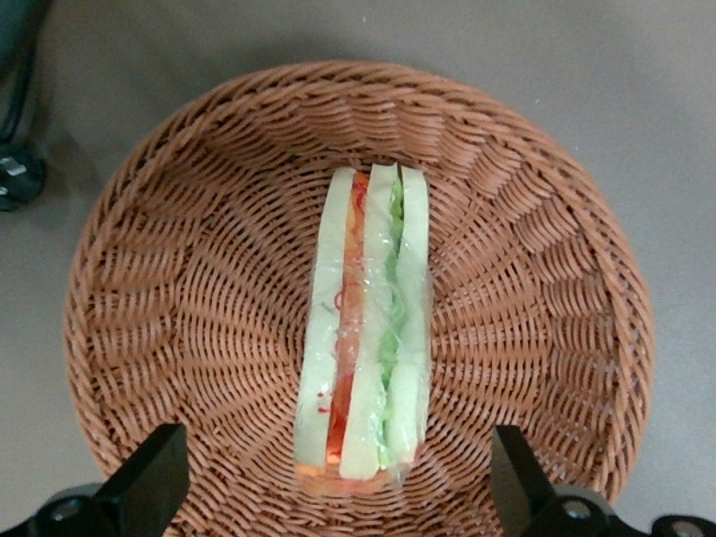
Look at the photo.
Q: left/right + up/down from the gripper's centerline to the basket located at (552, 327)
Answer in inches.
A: 4.1 in to the right and 0.0 in up in the end effector's frame.
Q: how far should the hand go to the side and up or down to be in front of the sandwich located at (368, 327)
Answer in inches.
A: Move 0.3 in to the right and 0.8 in up to align with the sandwich located at (368, 327).
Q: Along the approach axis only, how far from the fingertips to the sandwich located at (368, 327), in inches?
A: Around 1.8 in forward.
